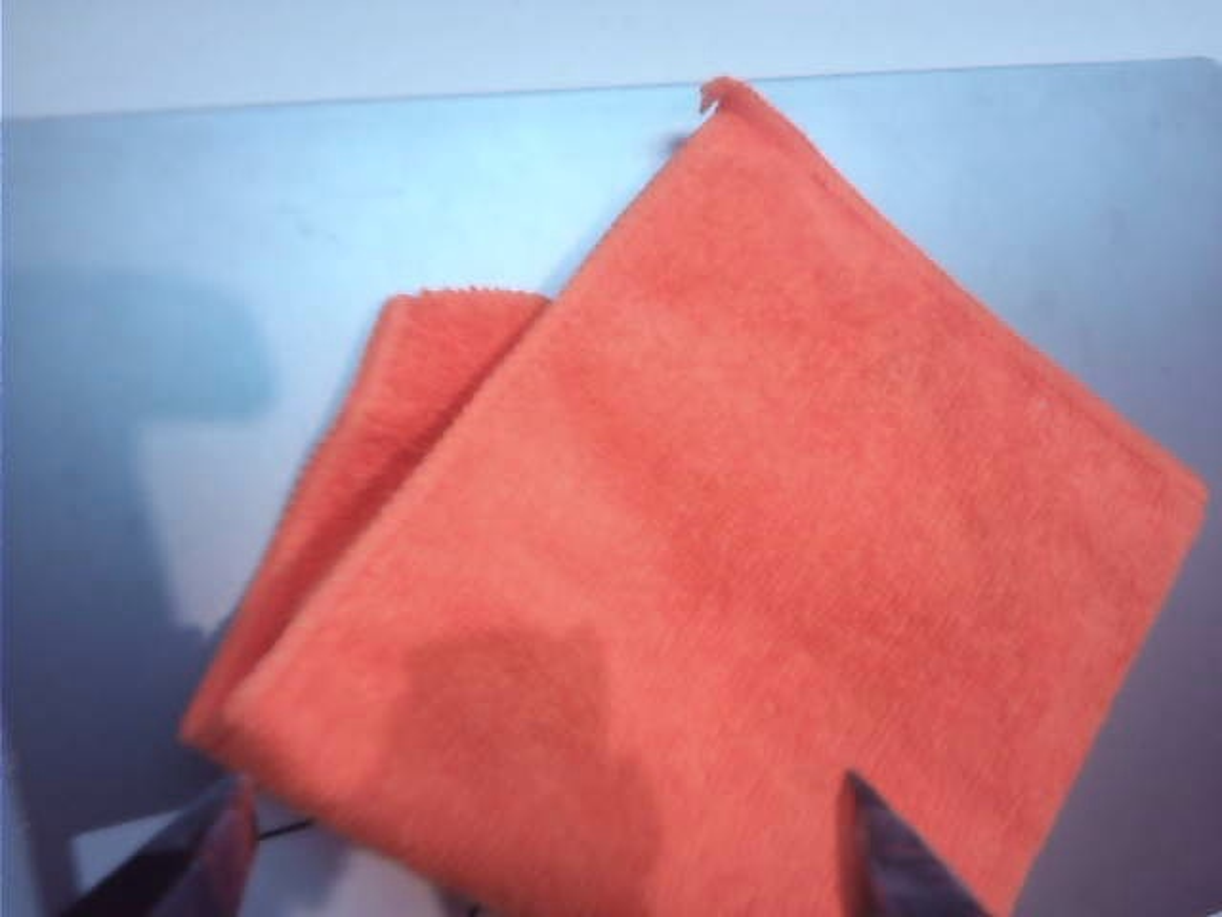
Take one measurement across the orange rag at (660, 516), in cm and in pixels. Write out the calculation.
True size ~ 17.2 cm
Endpoints: (363, 369), (1093, 732)
Size in pixels = sqrt((1093 - 363)**2 + (732 - 369)**2) = 815 px
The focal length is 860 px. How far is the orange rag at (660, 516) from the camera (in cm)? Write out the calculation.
Distance = focal length * true size / size in pixels = 860 * 17.2 / 815 = 18.1 cm
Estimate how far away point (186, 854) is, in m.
0.082
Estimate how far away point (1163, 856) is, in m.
0.226
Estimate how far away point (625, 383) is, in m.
0.172
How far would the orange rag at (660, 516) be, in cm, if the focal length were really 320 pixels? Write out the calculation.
Distance = focal length * true size / size in pixels = 320 * 17.2 / 815 = 6.8 cm
